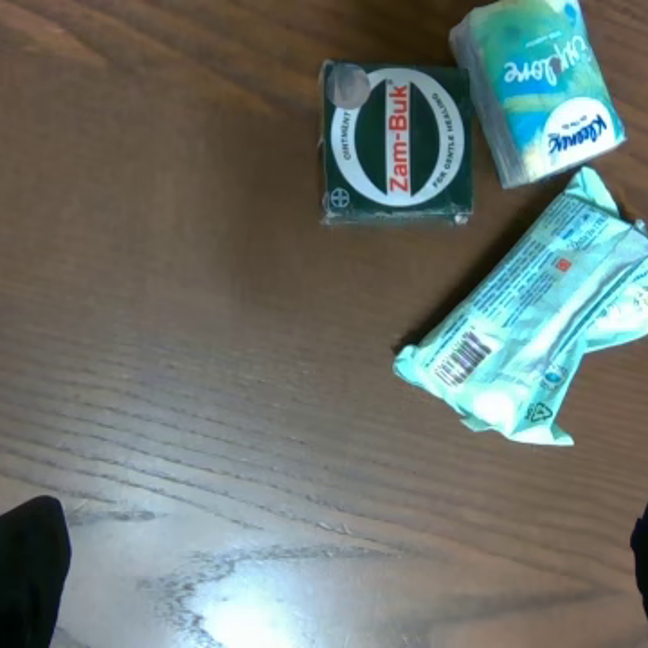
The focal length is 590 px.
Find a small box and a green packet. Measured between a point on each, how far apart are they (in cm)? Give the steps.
Small box: pixel (398, 107), depth ≈ 23.8 cm
Green packet: pixel (585, 288), depth ≈ 24.1 cm
Difference across the image ≈ 10.7 cm
Depth difference = 24.1 − 23.8 = 0.3 cm
Straight-line distance = √(difference across the image² + depth difference²) = √(10.7² + 0.3²) = 10.7 cm
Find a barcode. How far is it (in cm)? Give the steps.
Pixel: (470, 353)
Opposite edges: (444, 380), (480, 340)
Size in the image = √((480 − 444)² + (380 − 340)²) = 54 px
Actual size ≈ 2.3 cm
Distance = focal length × actual size / size in the image = 590 × 2.3 / 54 = 25.1 cm
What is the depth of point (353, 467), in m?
0.265
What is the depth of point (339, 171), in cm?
23.6
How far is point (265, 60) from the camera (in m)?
0.254
